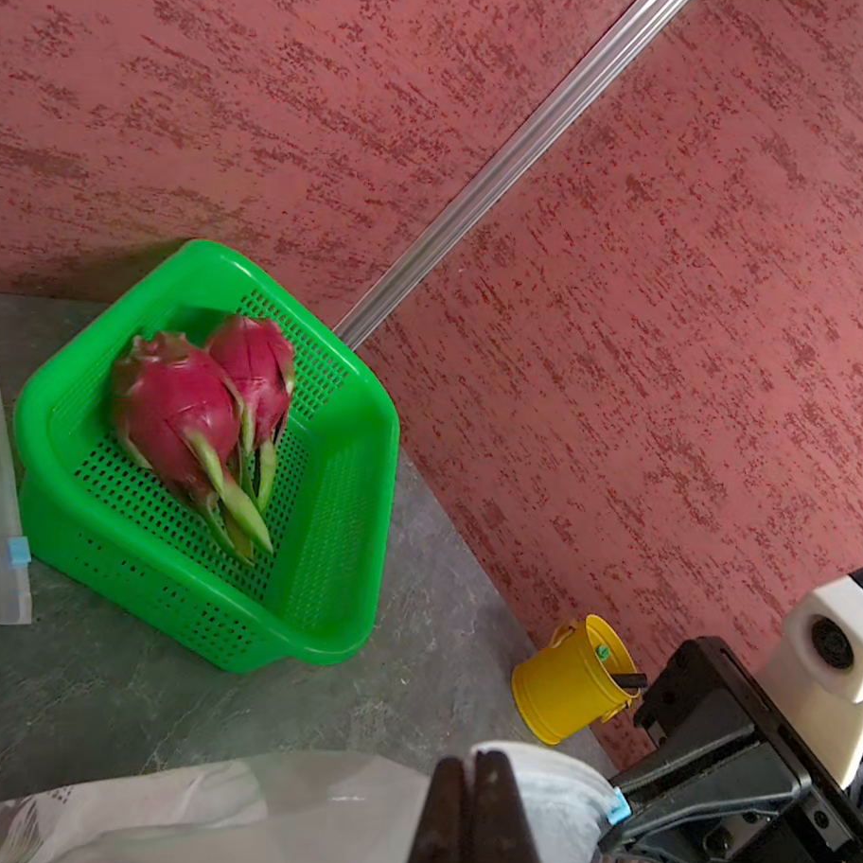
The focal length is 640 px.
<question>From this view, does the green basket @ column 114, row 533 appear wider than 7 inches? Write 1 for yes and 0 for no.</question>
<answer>1</answer>
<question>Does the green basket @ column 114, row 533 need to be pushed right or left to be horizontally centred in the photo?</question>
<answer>right</answer>
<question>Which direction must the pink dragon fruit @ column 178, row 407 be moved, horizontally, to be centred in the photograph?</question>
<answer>right</answer>
